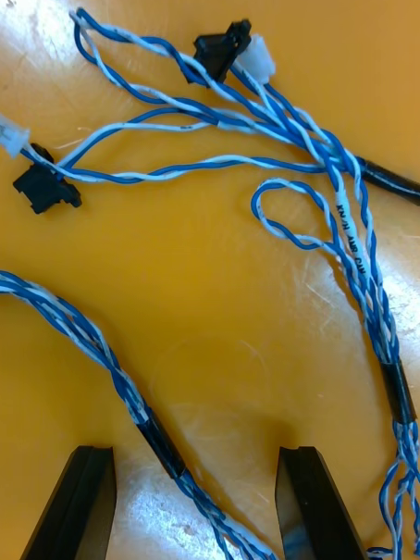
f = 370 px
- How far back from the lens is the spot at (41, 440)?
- 0.098 metres
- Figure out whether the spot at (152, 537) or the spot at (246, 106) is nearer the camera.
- the spot at (246, 106)
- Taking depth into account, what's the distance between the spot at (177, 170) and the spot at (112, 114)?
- 0.019 metres
